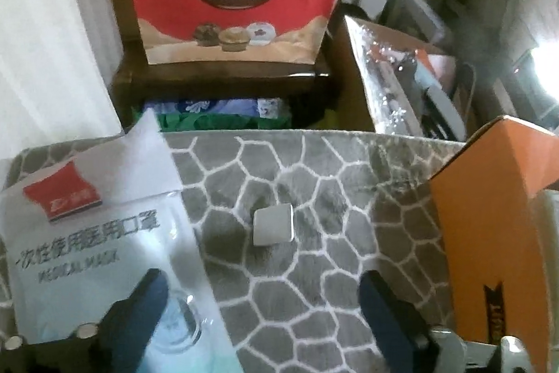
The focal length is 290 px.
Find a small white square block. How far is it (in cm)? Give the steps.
Location: (273, 225)
Endpoints: (252, 226), (294, 224)
Size in pixels = √((294 - 252)² + (226 - 224)²) = 42 px
Actual size ≈ 2.7 cm
Depth = focal length × actual size / size in pixels = 290 × 2.7 / 42 = 18.6 cm
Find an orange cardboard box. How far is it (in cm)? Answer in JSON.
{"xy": [496, 251], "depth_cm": 13.4}
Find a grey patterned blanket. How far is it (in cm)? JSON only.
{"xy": [311, 270], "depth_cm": 17.6}
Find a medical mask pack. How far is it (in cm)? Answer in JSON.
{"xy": [113, 261], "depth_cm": 14.1}
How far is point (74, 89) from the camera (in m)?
0.309
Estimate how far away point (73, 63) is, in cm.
28.2
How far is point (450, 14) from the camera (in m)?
0.598
